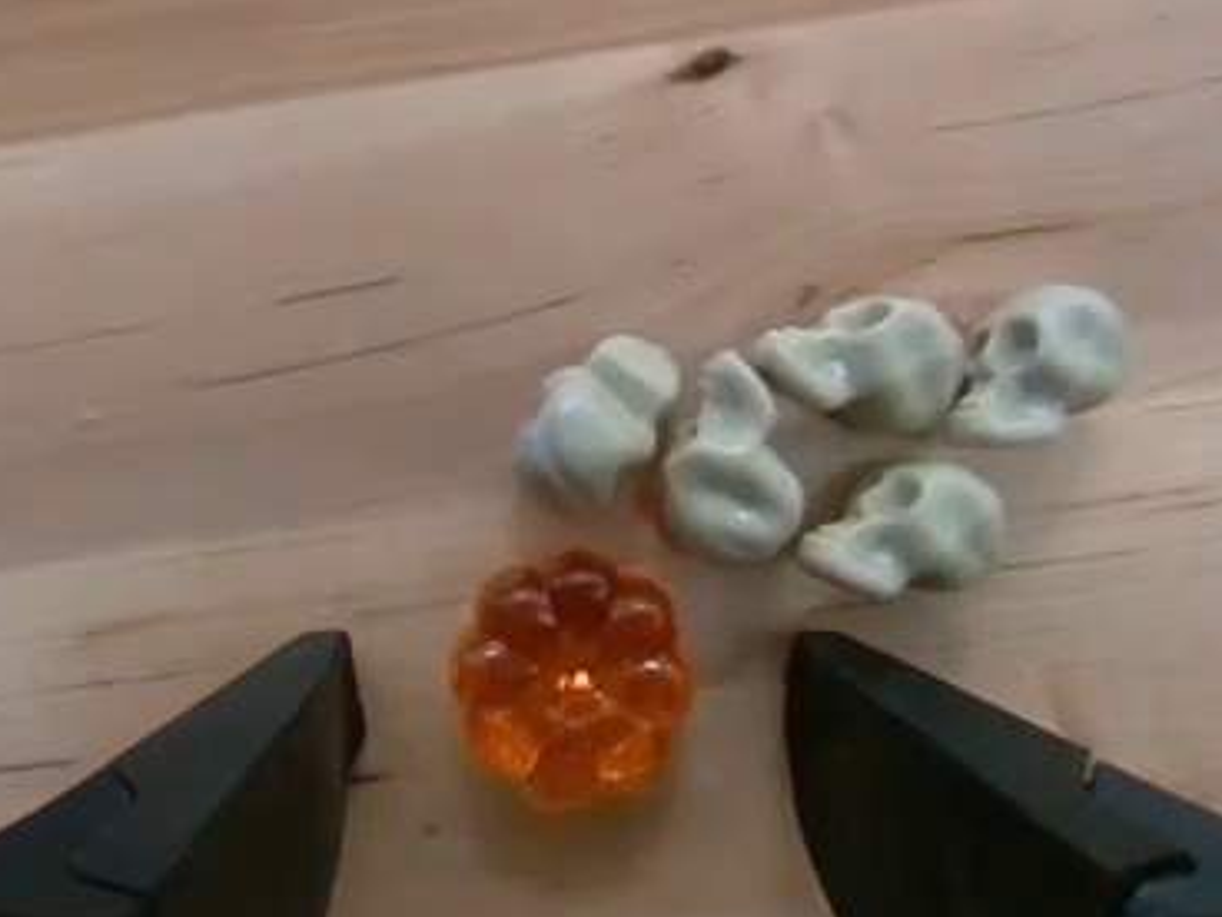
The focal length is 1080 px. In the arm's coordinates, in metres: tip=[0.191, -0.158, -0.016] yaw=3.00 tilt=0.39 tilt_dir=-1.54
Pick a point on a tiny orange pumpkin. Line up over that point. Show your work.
Tiny orange pumpkin: pixel (566, 679)
Spot straight below the gripper: (582, 666)
Error right in the image ≈ -0.001 m
Error up in the image ≈ 0.000 m
Image right, in the arm's axes = (cos(yaw), sin(yaw)) = (cos(3.00), sin(3.00)) = (-0.990, 0.141)
Image up, in the arm's axes = (-sin(yaw), cos(yaw)) = (-0.141, -0.990)
Move = error right × image right + error up × image up = -0.001 × (-0.990, 0.141) + 0.000 × (-0.141, -0.990) = (0.001, 0.000) m
Target = tip + move = (0.191, -0.158) + (0.001, 0.000) = (0.192, -0.158) m
Length of the move = √(0.001² + 0.000²) = 0.001 m
Lined up before the move (within 0.02 m)? 0.001 < 0.02, so yes
